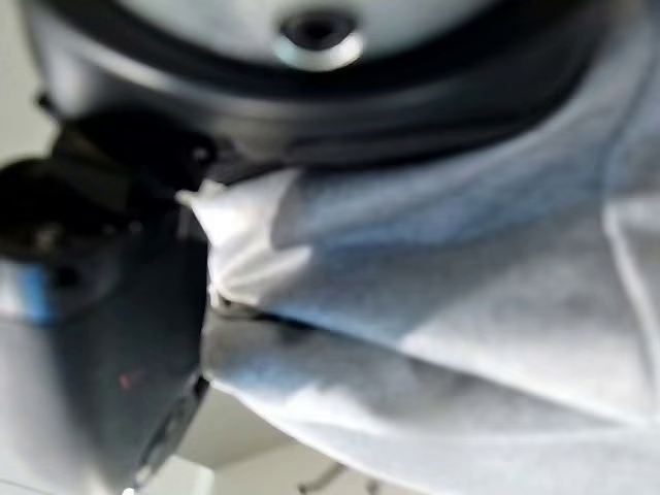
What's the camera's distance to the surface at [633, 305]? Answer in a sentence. Along the camera's viewing axis, the surface at [633, 305] is 65 millimetres out.
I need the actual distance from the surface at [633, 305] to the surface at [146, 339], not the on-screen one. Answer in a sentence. Measured in 3D, the distance from the surface at [633, 305] to the surface at [146, 339] is 105 millimetres.
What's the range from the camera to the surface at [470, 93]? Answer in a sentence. The distance from the camera to the surface at [470, 93] is 54 millimetres.
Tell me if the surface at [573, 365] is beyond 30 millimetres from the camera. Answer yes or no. yes
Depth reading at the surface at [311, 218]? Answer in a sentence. The distance from the camera to the surface at [311, 218] comes out to 74 millimetres.
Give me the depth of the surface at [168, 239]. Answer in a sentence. The camera is separated from the surface at [168, 239] by 64 millimetres.
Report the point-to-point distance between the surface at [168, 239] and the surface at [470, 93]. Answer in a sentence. The distance of the surface at [168, 239] from the surface at [470, 93] is about 63 millimetres.
